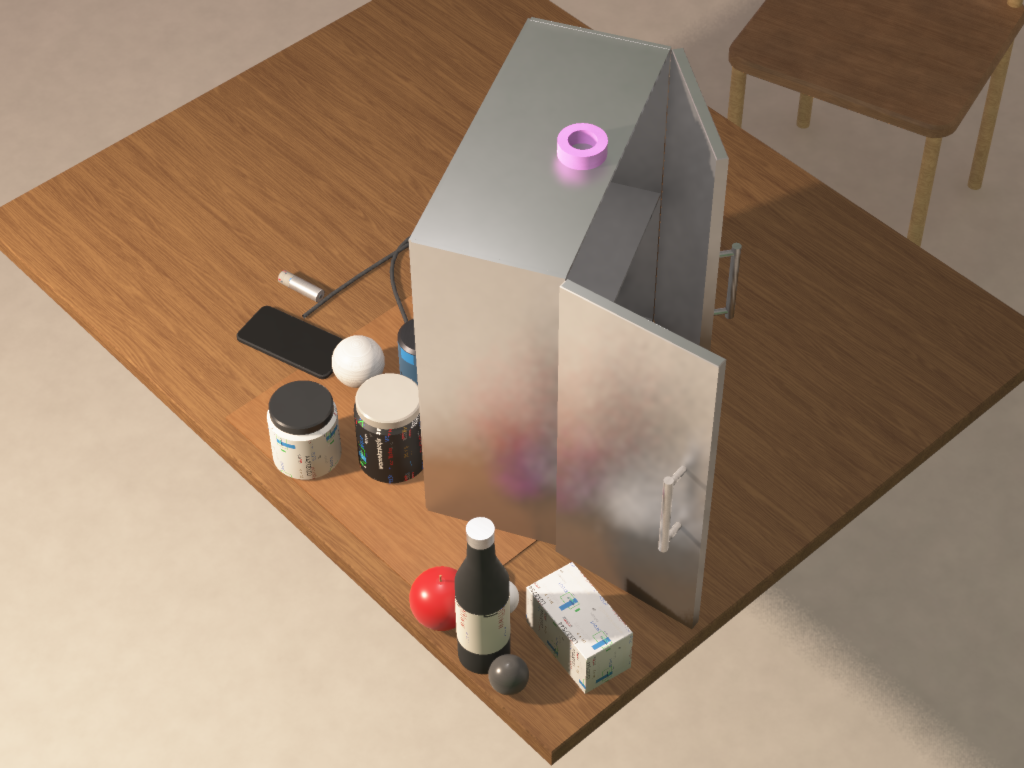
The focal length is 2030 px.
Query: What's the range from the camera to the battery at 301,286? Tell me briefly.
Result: It's about 2.67 metres away.
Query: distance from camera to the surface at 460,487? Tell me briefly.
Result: The depth is 2.39 metres.
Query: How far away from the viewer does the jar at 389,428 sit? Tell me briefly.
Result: The depth is 2.39 metres.
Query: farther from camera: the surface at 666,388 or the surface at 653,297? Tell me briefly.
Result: The more distant is the surface at 653,297.
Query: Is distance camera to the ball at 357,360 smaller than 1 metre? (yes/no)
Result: No.
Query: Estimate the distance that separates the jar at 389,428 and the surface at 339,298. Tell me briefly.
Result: That's roughly 0.34 metres.
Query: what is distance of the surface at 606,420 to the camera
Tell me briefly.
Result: I'd estimate 2.16 metres.
